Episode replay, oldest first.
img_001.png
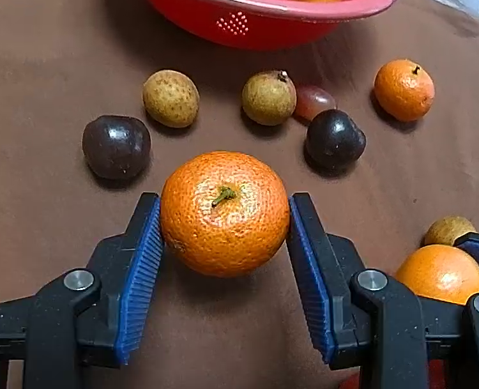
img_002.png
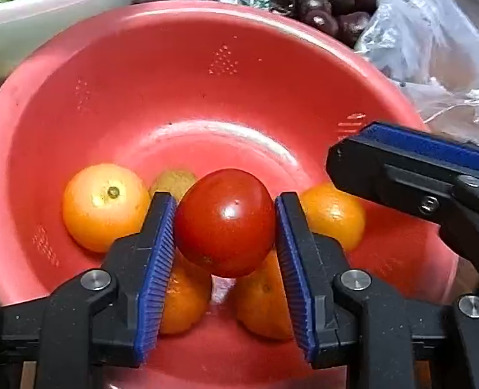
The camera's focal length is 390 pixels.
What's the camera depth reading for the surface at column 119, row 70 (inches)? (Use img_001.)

approx. 7.6 inches

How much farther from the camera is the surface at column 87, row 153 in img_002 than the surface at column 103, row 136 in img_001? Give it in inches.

1.2 inches

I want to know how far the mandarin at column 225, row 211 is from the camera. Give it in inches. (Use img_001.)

approx. 4.2 inches

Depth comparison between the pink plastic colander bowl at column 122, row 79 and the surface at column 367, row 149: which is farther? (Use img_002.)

the pink plastic colander bowl at column 122, row 79

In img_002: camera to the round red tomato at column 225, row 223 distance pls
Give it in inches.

approx. 4.2 inches

